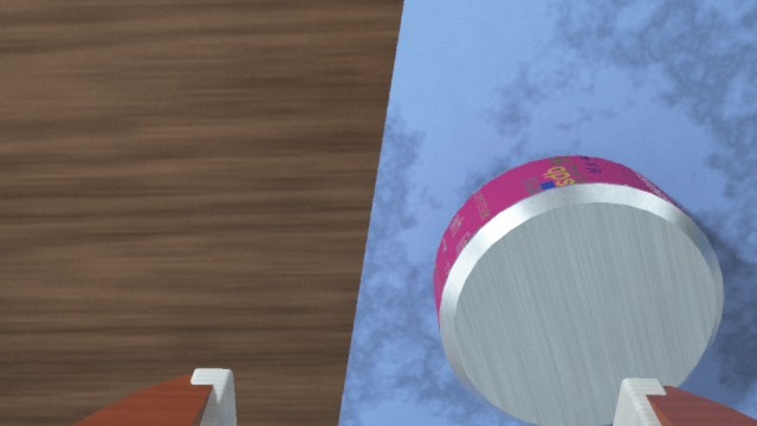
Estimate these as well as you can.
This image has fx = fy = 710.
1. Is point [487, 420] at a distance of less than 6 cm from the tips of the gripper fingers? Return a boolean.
false
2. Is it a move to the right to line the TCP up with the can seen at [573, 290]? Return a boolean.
true
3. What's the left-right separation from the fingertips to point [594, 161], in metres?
0.058 m to the right
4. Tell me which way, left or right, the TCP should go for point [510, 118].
right
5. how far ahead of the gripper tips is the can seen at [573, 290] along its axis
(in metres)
0.081 m
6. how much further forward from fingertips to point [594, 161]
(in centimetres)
10.7 cm
